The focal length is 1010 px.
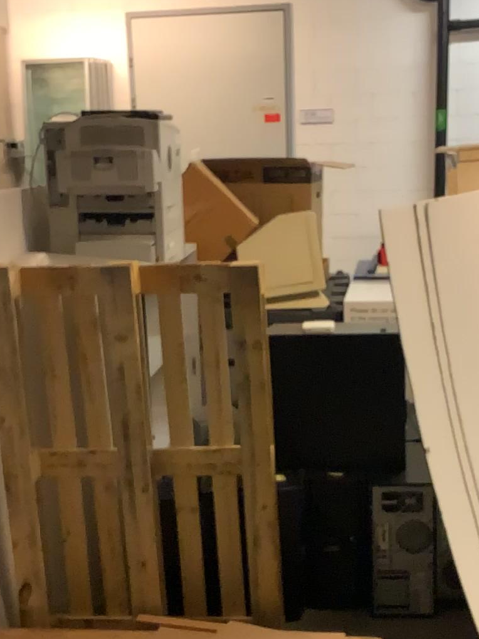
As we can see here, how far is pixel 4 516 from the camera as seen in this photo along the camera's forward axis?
9.99ft

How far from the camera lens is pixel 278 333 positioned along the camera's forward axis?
10.9ft

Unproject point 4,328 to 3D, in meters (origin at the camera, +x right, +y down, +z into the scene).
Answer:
(-0.70, 0.03, 3.03)

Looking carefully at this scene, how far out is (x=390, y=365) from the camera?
10.7ft

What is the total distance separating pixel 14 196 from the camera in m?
3.42

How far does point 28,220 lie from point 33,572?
3.87 feet

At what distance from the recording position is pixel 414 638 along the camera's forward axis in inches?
121

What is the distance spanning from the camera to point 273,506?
3.27m

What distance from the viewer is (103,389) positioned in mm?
3064

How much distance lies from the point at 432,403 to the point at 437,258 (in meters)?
0.44

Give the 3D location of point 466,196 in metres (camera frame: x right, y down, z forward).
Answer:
(0.73, -0.39, 3.23)

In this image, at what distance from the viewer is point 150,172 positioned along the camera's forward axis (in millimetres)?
3503

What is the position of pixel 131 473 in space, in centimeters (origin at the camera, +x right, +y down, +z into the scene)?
(-33, 47, 307)

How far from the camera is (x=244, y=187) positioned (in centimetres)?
481
